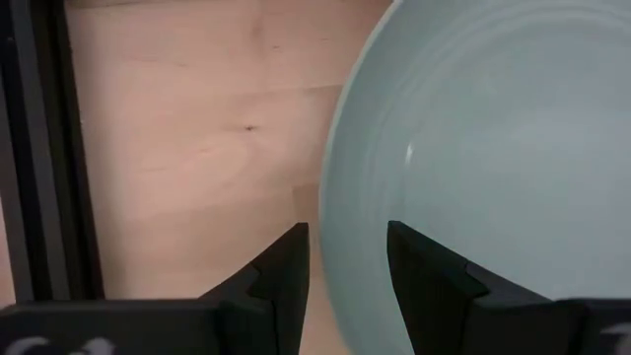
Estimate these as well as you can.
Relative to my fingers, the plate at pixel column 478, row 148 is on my right.
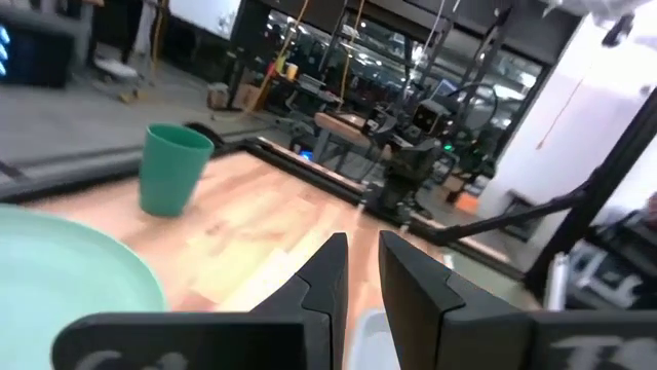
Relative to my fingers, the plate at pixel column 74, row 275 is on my left.
